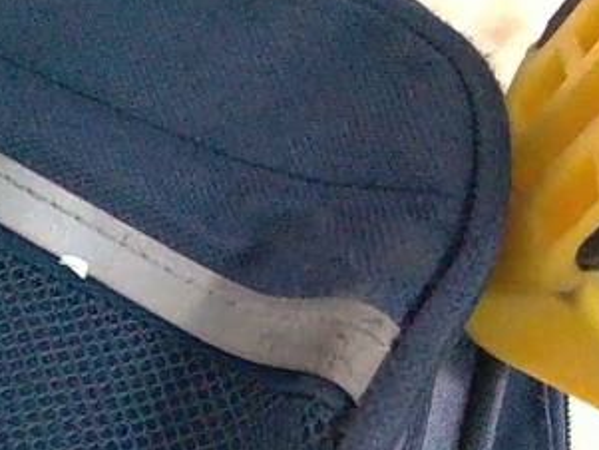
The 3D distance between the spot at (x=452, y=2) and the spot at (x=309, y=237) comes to 10.0 inches.
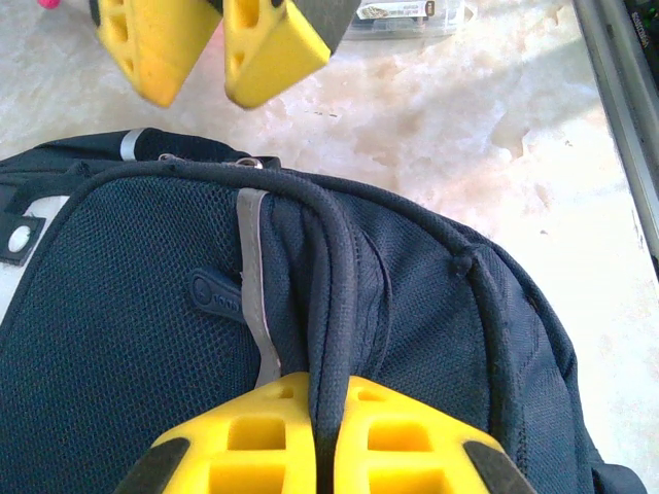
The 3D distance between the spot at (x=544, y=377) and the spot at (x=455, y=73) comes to 12.5 inches.
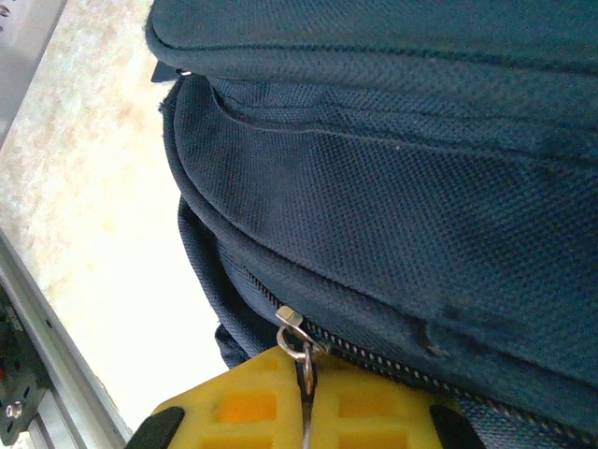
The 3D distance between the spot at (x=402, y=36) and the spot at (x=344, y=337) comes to 2.3 inches.
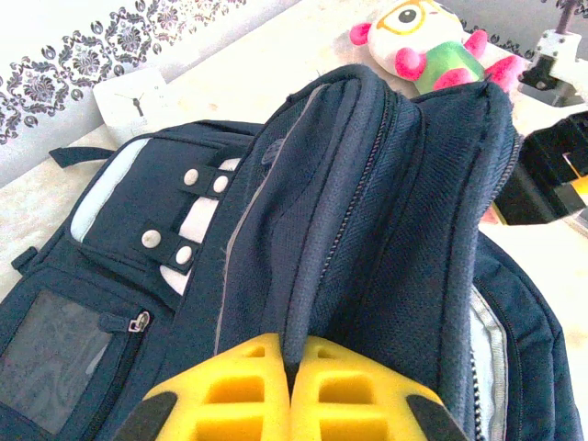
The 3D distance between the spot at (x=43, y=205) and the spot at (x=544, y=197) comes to 19.0 inches.
